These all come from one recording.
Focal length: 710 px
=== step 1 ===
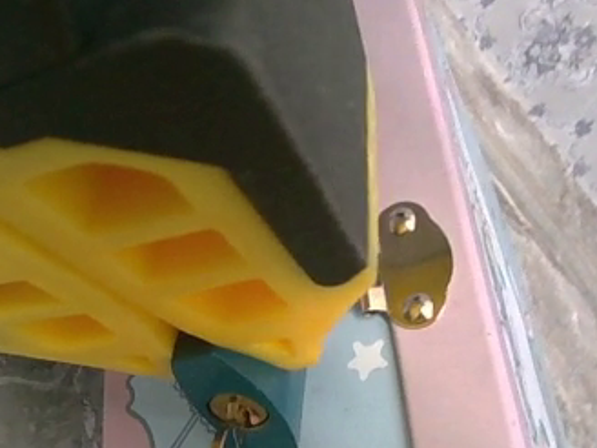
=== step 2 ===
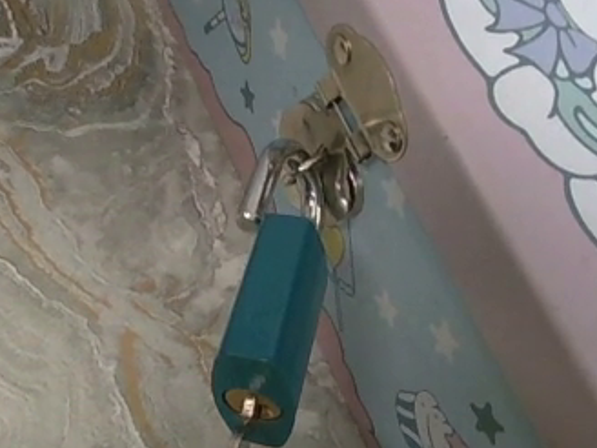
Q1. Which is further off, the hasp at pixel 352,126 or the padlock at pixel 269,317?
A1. The hasp.

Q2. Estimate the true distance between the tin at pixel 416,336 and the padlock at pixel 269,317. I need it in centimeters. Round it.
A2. 4 cm.

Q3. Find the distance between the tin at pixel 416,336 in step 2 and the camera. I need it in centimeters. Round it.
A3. 12 cm.

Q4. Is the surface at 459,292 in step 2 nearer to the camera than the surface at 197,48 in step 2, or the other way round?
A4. The surface at 459,292 in step 2.

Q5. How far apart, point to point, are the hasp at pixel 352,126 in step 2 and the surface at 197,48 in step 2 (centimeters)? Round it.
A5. 7 cm.

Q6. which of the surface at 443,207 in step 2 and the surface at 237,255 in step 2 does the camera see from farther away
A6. The surface at 237,255 in step 2.

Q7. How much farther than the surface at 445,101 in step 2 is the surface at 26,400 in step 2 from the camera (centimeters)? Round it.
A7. 4 cm.

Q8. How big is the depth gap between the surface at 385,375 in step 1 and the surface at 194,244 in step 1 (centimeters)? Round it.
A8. 5 cm.

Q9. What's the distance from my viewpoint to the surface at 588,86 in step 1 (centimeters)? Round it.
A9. 52 cm.

